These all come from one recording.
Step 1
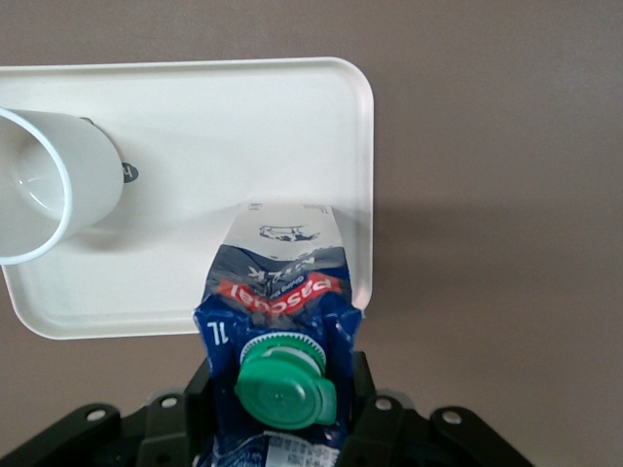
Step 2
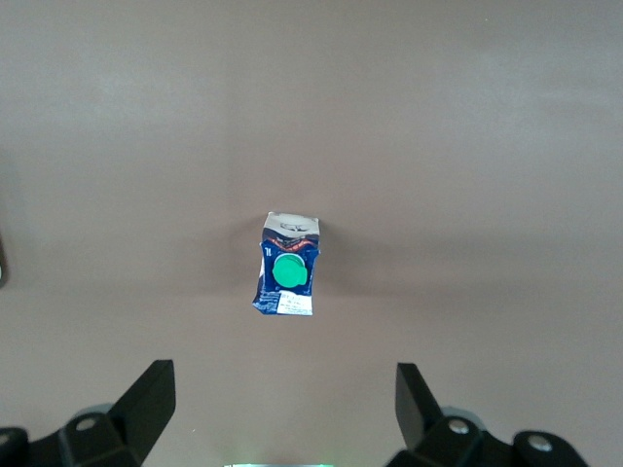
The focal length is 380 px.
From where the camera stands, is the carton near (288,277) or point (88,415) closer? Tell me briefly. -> Looks like point (88,415).
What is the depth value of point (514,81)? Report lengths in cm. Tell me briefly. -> 52.7 cm from the camera.
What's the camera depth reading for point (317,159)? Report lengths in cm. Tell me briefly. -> Depth: 54.5 cm.
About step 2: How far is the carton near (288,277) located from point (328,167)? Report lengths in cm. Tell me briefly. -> Close to 22.2 cm.
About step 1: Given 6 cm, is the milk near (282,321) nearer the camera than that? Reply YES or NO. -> NO
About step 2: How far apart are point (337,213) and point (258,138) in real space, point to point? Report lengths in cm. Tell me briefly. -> Around 15.8 cm.
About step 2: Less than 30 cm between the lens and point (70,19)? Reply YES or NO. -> NO
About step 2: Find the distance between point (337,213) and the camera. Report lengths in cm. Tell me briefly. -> 56.4 cm from the camera.
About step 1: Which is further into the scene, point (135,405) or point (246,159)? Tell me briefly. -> Farther: point (135,405)
